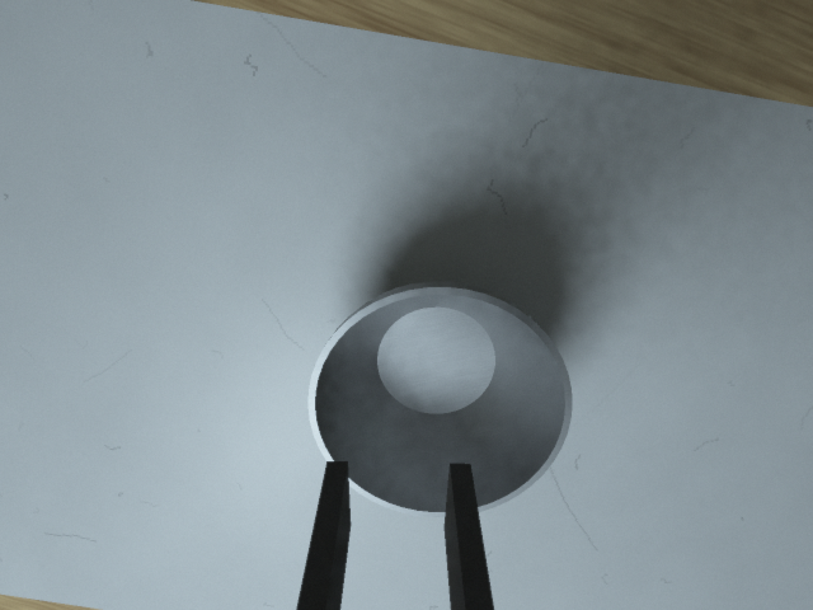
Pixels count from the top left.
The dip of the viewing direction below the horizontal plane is 71°.
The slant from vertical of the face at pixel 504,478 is 9°.
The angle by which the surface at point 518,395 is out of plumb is 33°.
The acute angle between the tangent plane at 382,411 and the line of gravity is 39°.
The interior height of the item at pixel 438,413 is 1.4in.
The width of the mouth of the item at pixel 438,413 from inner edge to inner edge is 3.0in.
